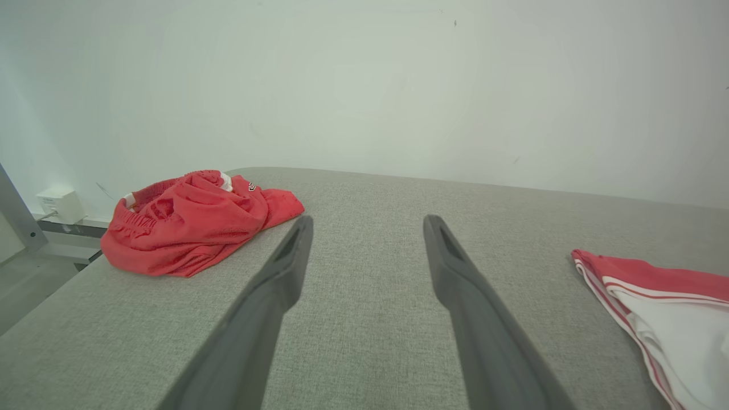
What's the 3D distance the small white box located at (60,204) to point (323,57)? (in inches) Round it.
Approximately 33 in.

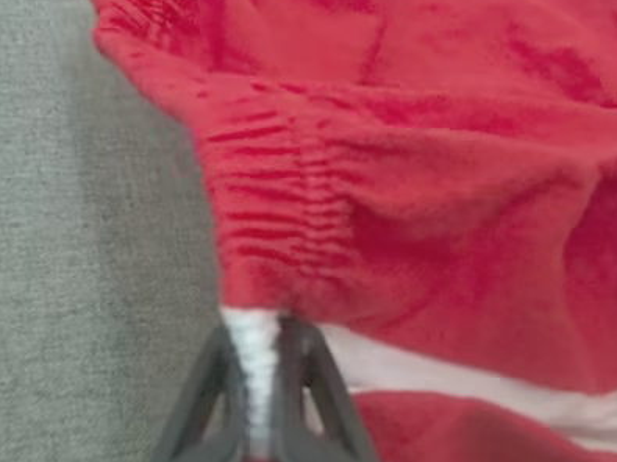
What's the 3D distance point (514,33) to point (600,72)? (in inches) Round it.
Approximately 1 in.

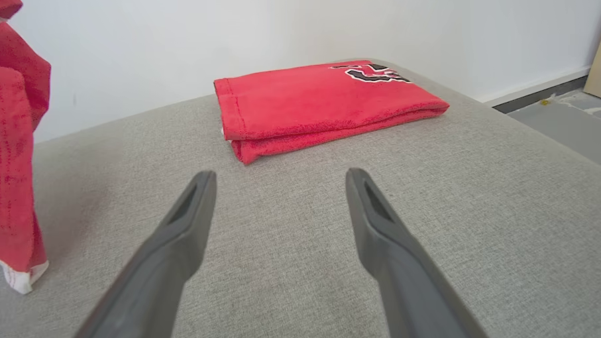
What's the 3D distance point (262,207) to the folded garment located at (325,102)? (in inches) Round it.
Approximately 5 in.

